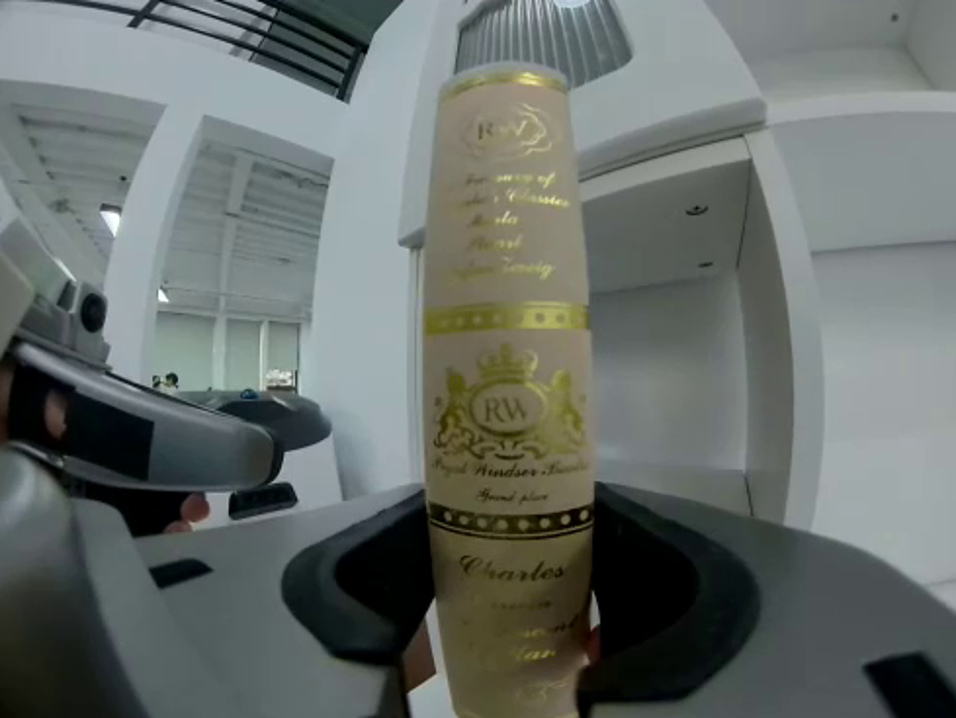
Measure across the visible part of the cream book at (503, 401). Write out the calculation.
Real span: about 4.1 cm
Edge pixels: (423, 403), (590, 399)
Span in the image = sqrt((590 - 423)^2 + (403 - 399)^2) = 167 px
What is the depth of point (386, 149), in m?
0.981
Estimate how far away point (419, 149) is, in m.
0.263
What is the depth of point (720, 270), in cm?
29.1
